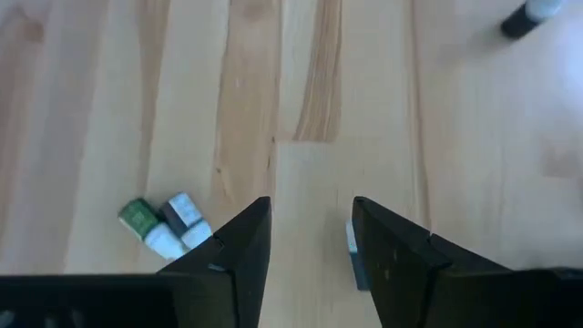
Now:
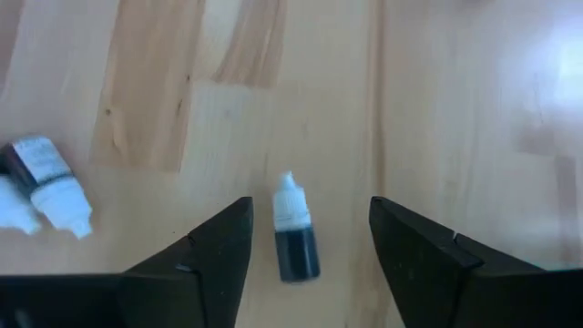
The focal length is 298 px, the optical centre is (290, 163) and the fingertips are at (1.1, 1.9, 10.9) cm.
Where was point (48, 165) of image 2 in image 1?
[191, 214]
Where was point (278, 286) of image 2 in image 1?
[353, 294]
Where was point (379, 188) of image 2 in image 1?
[426, 216]
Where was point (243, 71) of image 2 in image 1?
[313, 131]
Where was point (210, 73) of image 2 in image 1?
[289, 134]
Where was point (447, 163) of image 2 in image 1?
[482, 191]
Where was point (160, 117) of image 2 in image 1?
[256, 171]
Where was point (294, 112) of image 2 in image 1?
[355, 158]
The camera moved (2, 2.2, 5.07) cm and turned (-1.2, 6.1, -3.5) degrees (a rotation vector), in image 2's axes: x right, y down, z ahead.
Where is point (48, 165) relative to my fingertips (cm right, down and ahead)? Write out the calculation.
Same point in image 1: (191, 214)
Lens distortion: small
With the camera's turn undone = (191, 214) rotated by (1.2, -6.1, 3.5) degrees = (152, 202)
Shift in x = 152 - 48 = 104 px
Pixels from centre = 152 - 290 = -138 px
Depth = (focal length · move right - pixels from centre · move ahead) / shift = (298 · 2 - (-138) · 5.07) / 104 = (596 - (-699.66)) / 104 = 1295.66 / 104 = 12.5 cm
Right of the camera = (x - centre x) · depth / focal length = (48 - 290) · 12.5 / 298 = -10.2 cm
Down from the camera = (y - centre y) · depth / focal length = (165 - 163) · 12.5 / 298 = 0.1 cm
Offset = (right, down, depth) - fingertips = (-10.2, 0.1, 12.5) - (1.1, 1.9, 10.9) = (-11.3, -1.8, 1.6) cm
Between the fingers? no
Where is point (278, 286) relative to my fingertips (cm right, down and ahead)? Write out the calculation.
Same point in image 1: (353, 294)
Lens distortion: small
With the camera's turn undone = (353, 294) rotated by (1.2, -6.1, 3.5) degrees = (312, 287)
Shift in x = 312 - 278 = 34 px
Pixels from centre = 312 - 290 = 22 px
Depth = (focal length · move right - pixels from centre · move ahead) / shift = (298 · 2 - 22 · 5.07) / 34 = (596 - 111.54) / 34 = 484.46 / 34 = 14.2 cm
Right of the camera = (x - centre x) · depth / focal length = (278 - 290) · 14.2 / 298 = -0.6 cm
Down from the camera = (y - centre y) · depth / focal length = (286 - 163) · 14.2 / 298 = 5.9 cm
Offset = (right, down, depth) - fingertips = (-0.6, 5.9, 14.2) - (1.1, 1.9, 10.9) = (-1.7, 4.0, 3.3) cm
Between the fingers? no
